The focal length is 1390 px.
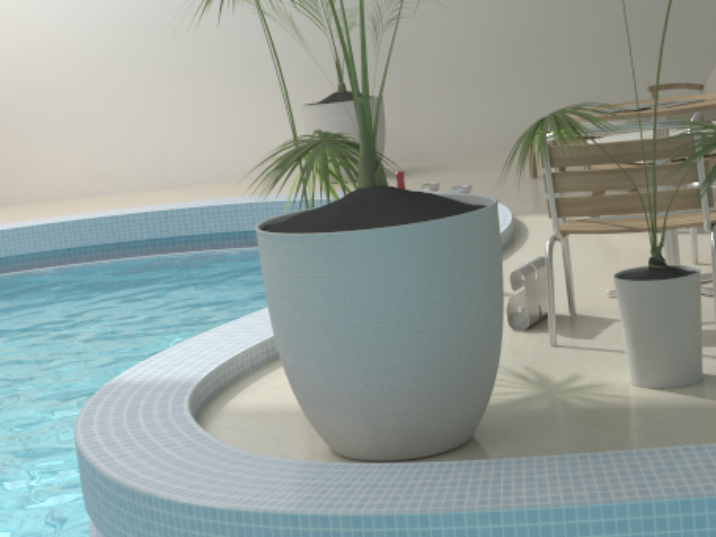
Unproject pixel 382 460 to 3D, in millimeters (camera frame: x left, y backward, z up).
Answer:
(-63, -3752, -513)

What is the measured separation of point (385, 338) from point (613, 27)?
8.70 meters

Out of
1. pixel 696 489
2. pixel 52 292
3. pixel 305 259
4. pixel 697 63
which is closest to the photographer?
pixel 696 489

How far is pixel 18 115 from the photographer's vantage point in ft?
40.8

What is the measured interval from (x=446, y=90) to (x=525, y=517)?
30.0ft

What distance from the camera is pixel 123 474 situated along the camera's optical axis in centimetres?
359

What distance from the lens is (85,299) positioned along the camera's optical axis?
8.51 metres

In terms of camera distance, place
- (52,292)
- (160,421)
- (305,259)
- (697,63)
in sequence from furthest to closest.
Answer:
(697,63), (52,292), (160,421), (305,259)

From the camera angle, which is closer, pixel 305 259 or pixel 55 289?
pixel 305 259

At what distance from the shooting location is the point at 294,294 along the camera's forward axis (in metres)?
3.61

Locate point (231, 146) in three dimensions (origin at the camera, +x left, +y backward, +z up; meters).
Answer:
(1.12, -12.26, 1.08)

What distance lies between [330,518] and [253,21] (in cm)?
934

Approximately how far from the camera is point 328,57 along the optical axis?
1202 centimetres

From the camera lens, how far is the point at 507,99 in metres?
11.9

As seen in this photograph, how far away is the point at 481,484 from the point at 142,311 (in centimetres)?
487

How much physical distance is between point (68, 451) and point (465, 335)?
208 centimetres

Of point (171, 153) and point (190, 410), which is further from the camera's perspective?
point (171, 153)

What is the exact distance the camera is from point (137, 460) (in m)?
3.70

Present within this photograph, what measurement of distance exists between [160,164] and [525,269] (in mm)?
7669

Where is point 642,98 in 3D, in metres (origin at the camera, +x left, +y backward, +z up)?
(-2.35, -11.79, 1.42)

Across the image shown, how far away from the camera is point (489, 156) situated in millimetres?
11881

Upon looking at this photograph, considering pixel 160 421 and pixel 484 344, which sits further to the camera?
pixel 160 421

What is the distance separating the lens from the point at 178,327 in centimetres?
727
